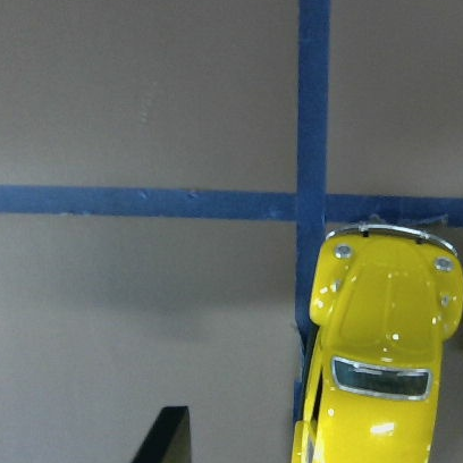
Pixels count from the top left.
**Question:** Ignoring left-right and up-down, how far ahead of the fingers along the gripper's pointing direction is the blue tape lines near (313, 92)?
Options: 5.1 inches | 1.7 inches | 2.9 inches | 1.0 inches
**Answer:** 1.0 inches

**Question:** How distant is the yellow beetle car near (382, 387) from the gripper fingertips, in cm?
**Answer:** 1.6 centimeters

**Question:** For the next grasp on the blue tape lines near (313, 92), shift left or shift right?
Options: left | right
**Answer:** left

